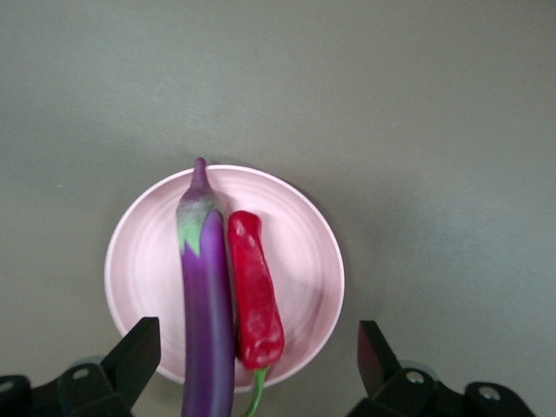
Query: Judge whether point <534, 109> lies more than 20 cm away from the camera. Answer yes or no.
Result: yes
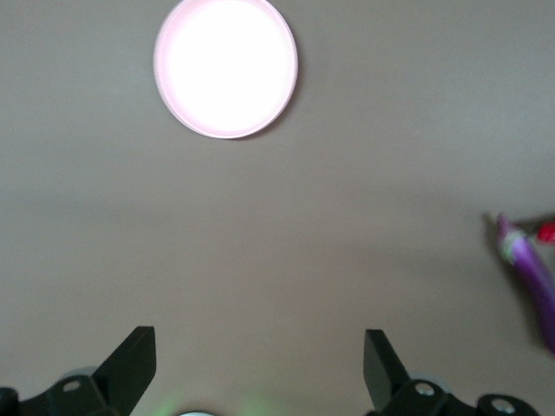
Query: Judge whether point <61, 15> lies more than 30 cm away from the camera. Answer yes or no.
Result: yes
